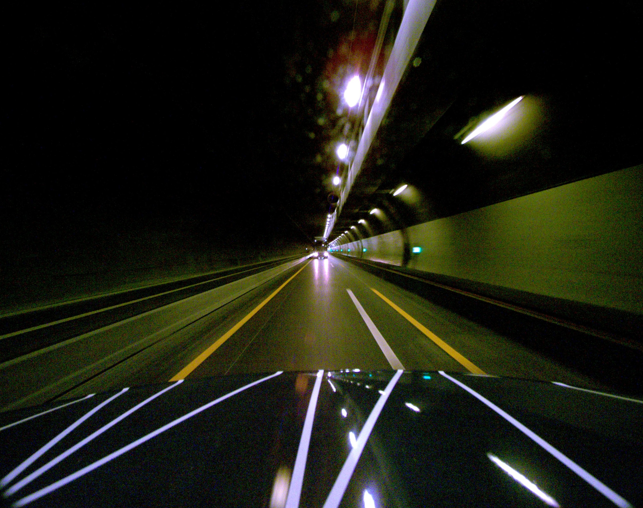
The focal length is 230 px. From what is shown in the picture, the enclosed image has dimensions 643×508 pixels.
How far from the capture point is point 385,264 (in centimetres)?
2248

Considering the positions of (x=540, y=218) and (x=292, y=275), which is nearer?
(x=540, y=218)

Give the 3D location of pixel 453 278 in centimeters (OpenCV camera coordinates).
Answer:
(638, 116, 1132)

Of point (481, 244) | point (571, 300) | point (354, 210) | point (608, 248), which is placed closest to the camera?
point (608, 248)

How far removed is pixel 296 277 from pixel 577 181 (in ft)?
40.0

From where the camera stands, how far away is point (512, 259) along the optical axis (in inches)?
315

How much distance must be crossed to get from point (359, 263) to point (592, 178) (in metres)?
21.0

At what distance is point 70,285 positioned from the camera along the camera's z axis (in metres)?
9.39

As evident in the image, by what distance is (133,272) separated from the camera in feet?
41.4

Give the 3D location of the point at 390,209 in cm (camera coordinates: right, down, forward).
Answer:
(530, -343, 1795)

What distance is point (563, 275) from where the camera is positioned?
625 cm

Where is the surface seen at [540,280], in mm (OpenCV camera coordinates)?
(6433, 773, 6864)

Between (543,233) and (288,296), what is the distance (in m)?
8.15

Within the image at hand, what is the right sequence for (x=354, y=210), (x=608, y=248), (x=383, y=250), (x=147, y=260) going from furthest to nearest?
(x=383, y=250), (x=354, y=210), (x=147, y=260), (x=608, y=248)

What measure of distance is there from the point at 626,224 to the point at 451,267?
686cm

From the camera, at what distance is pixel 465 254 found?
10.6m

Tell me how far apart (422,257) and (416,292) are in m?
7.06

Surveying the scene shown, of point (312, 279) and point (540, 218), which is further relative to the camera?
point (312, 279)

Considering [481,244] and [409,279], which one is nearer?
[481,244]

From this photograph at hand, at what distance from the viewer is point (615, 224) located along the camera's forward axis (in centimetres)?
510

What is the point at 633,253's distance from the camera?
16.0ft

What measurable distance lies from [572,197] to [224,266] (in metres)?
24.1

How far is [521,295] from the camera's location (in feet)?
24.1
